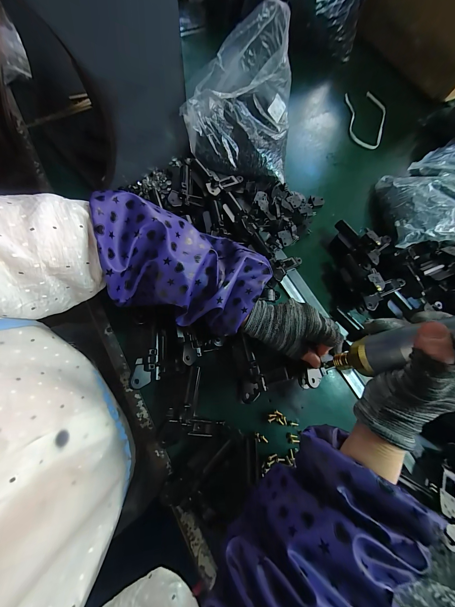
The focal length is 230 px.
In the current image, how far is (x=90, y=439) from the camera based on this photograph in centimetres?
21.5

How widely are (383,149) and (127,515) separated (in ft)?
2.945

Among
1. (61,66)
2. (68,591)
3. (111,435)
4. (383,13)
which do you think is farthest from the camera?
(383,13)

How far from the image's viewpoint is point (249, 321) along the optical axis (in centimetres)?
28.2

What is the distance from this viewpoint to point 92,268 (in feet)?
0.737

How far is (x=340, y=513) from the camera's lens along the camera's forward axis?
17.0 centimetres

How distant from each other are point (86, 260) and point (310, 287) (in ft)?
1.092

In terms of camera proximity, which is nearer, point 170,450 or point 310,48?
point 170,450

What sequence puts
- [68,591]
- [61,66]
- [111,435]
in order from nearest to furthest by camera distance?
1. [68,591]
2. [111,435]
3. [61,66]

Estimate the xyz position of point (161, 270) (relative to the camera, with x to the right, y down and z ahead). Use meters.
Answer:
(-0.066, -0.034, 0.228)

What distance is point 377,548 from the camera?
0.158 metres

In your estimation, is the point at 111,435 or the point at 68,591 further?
the point at 111,435

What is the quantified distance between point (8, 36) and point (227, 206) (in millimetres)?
643

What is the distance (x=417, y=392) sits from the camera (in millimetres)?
163

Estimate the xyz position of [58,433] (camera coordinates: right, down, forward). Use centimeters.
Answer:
(-14.1, 10.8, 19.3)

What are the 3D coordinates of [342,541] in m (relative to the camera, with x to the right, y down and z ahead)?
(0.075, 0.155, 0.157)

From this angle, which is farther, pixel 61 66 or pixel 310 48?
pixel 310 48

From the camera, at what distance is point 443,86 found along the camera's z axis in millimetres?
551

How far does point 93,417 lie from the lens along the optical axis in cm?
22.4

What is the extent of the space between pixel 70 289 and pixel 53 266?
4.4 cm

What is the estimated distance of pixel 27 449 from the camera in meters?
0.169

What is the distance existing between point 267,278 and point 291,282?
13.2cm

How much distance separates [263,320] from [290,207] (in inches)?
9.88
